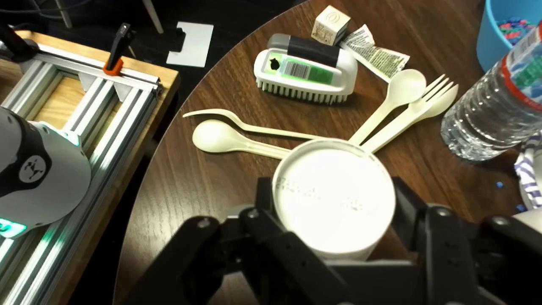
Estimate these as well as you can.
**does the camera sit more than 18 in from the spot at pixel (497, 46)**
no

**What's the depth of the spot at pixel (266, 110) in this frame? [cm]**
approx. 32.9 cm

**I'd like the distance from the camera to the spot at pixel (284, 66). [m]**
approx. 0.307 m

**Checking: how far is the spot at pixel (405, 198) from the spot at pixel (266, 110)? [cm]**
approx. 21.1 cm

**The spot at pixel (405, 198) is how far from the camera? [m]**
approx. 0.140 m

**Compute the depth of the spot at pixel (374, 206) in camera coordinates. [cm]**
approx. 13.9 cm

